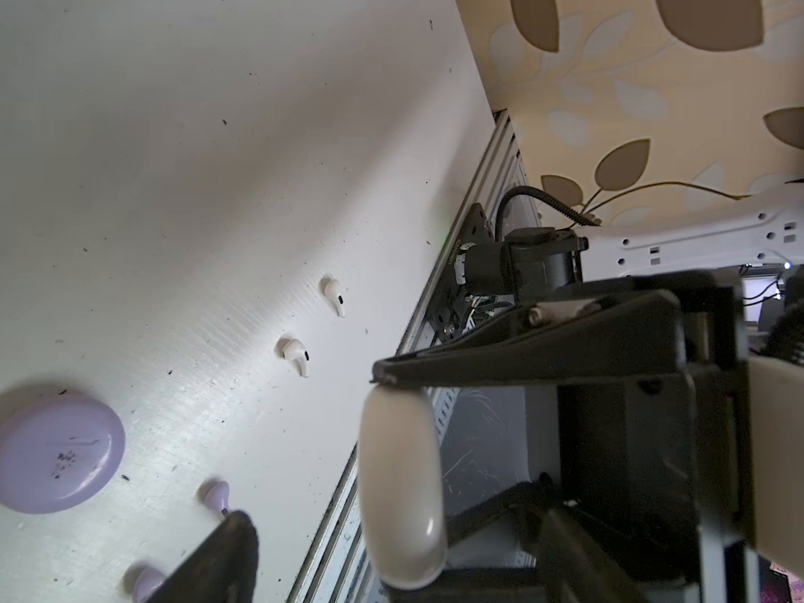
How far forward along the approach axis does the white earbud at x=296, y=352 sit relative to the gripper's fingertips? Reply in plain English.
18.7 centimetres forward.
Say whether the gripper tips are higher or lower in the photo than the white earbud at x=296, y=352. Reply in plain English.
The gripper tips are lower in the photo.
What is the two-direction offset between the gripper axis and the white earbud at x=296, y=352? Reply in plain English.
Go 7.6 centimetres left and 6.6 centimetres down.
